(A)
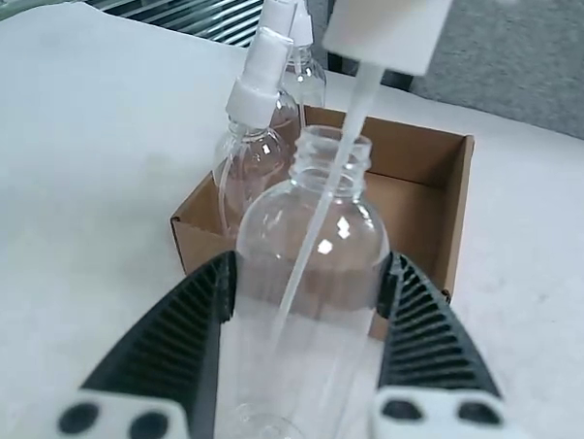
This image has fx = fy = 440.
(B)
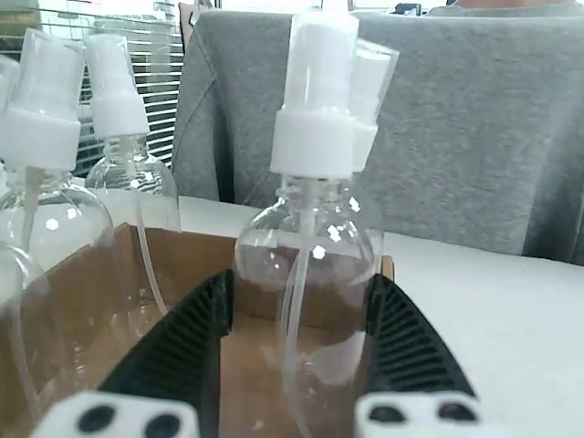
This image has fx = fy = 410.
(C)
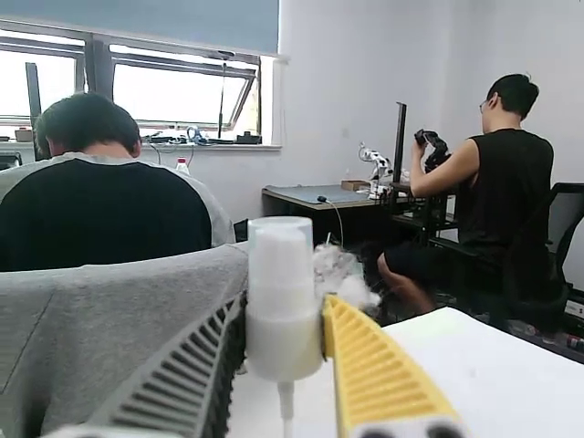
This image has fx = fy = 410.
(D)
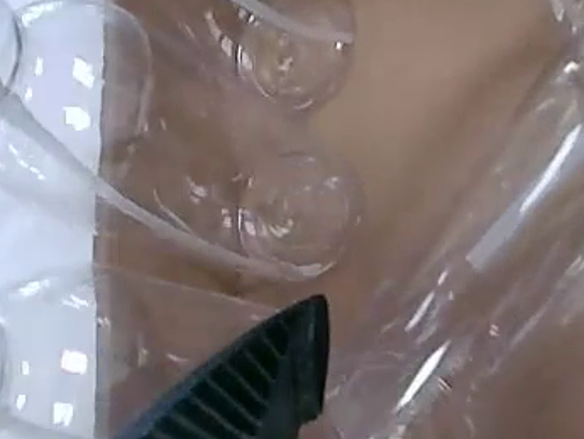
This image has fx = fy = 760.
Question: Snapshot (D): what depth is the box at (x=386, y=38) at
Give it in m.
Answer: 0.220

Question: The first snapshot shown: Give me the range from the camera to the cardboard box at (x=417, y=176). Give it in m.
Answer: 0.346

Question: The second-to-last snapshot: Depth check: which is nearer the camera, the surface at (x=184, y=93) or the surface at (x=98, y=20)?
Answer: surface at (x=98, y=20)

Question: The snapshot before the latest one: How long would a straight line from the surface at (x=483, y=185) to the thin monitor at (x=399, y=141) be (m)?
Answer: 0.668

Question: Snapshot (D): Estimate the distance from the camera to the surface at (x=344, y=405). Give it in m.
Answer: 0.196

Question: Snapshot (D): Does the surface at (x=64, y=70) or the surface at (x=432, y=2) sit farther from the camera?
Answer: surface at (x=432, y=2)

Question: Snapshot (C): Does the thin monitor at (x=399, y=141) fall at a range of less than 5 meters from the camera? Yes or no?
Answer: Yes

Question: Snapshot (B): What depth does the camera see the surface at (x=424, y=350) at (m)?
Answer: 0.092

